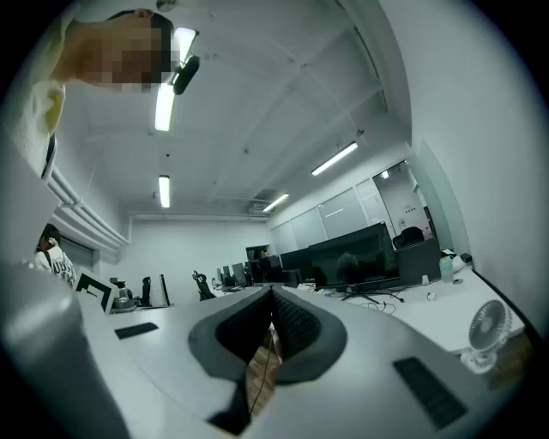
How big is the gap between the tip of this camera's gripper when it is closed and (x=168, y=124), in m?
2.144

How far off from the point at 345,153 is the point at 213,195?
355.4cm

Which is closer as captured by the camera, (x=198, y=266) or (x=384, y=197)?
(x=384, y=197)

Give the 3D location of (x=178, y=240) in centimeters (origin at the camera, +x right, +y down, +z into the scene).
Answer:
(-278.9, 55.1, 332.2)

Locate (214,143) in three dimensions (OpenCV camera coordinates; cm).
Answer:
(-114.4, -153.9, 219.2)

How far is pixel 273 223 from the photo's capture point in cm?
515.6

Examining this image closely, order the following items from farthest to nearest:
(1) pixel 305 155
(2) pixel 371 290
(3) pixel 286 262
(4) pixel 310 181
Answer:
1. (4) pixel 310 181
2. (1) pixel 305 155
3. (3) pixel 286 262
4. (2) pixel 371 290

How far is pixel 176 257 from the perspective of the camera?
3.143 m

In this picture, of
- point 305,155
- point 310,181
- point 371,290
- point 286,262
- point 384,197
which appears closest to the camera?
point 371,290

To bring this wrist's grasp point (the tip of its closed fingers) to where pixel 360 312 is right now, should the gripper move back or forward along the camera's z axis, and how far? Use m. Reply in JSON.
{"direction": "back", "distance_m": 0.046}

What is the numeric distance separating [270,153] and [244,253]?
3.343m

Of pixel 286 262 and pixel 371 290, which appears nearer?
pixel 371 290

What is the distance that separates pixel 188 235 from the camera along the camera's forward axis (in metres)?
3.527

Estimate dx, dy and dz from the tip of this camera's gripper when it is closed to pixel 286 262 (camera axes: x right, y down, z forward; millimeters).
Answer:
(179, 496, 1579)

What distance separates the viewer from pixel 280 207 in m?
4.774

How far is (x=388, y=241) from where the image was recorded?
0.602 m

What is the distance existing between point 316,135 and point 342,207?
1.857 m

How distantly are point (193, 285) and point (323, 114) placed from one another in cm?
529.6

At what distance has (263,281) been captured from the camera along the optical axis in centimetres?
152.9

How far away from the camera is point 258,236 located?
199.01 inches

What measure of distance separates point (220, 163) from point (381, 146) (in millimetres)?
3734

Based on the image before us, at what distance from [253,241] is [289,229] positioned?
1.447m

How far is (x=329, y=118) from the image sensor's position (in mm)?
2136

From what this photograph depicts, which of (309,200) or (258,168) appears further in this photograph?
(309,200)

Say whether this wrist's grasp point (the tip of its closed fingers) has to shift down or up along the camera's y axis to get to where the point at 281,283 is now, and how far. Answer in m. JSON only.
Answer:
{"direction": "down", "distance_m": 0.599}

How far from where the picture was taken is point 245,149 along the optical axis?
2577 mm

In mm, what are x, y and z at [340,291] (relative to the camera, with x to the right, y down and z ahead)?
(537, 557, 887)
